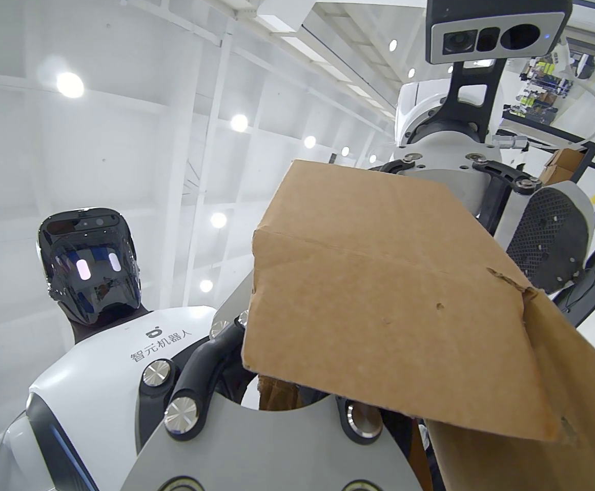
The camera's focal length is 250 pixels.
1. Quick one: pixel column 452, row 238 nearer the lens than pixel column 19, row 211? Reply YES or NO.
YES
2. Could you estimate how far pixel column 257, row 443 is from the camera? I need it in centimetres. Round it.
Around 5 centimetres
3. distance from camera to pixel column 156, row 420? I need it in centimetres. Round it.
Around 6 centimetres
